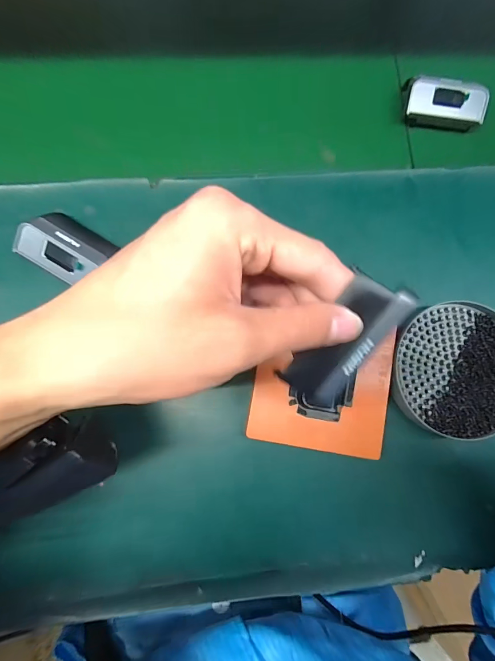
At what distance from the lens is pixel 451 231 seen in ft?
1.05

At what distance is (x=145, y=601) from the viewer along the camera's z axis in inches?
10.24

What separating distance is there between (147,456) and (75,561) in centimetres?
9.4

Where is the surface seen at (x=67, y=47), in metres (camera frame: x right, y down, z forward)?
(-0.396, -0.623, 0.772)

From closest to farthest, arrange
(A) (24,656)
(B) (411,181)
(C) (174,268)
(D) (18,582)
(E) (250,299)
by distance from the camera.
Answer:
(C) (174,268) < (E) (250,299) < (D) (18,582) < (B) (411,181) < (A) (24,656)

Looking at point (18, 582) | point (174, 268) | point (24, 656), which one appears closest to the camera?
point (174, 268)

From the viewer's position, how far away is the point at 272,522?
11.06 inches

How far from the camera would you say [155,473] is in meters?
0.28

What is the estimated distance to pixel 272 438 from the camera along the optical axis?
0.890 ft

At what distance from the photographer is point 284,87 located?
1.805 ft

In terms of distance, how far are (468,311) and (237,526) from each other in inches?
10.74

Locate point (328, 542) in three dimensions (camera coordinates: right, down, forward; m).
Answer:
(0.067, 0.176, 0.276)

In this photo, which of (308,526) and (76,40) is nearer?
(308,526)

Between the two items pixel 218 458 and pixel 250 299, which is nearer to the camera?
pixel 250 299

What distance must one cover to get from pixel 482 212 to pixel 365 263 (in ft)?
0.40

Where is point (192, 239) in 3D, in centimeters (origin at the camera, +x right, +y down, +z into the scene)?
(-1.9, -3.1, 11.6)

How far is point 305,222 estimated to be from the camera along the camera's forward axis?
1.054ft

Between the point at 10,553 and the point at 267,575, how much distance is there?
205mm

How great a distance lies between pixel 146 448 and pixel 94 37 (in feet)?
3.08

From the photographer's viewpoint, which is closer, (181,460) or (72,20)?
(181,460)

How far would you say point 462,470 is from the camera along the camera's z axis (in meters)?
0.29

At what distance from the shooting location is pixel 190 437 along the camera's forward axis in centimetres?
29.1
